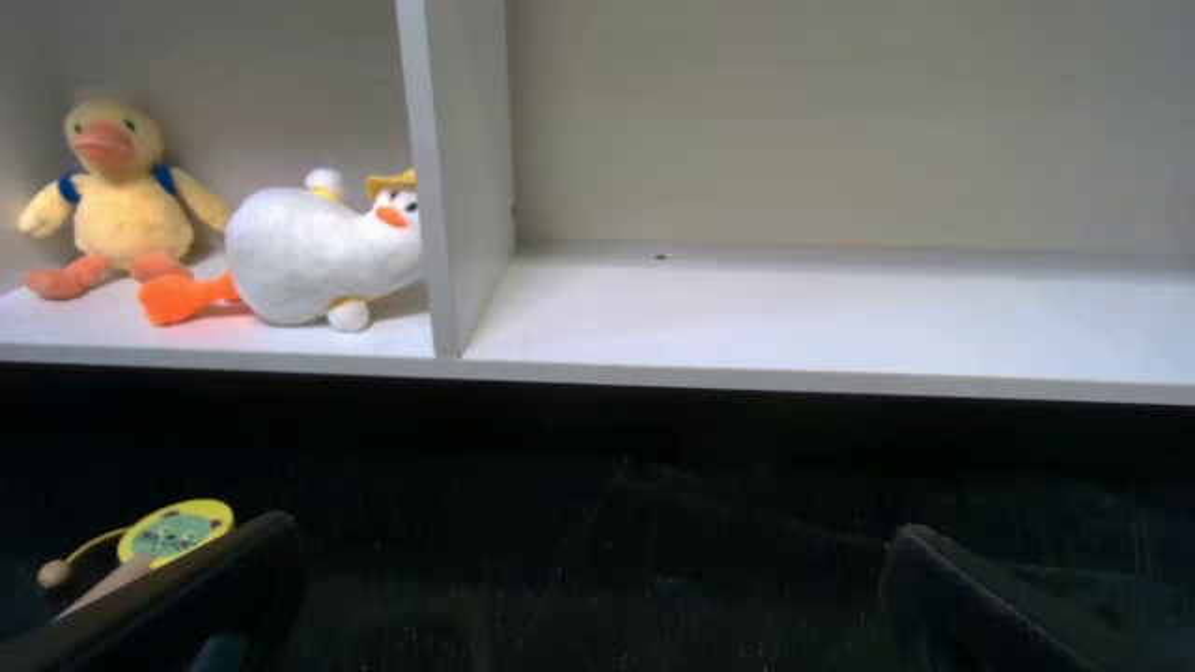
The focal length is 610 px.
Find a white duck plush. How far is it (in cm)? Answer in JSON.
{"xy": [322, 258], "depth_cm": 34.1}
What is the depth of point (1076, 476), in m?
0.366
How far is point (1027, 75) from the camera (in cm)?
42.9
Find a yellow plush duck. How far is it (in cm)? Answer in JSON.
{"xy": [126, 195], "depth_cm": 38.9}
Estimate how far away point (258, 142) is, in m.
0.434
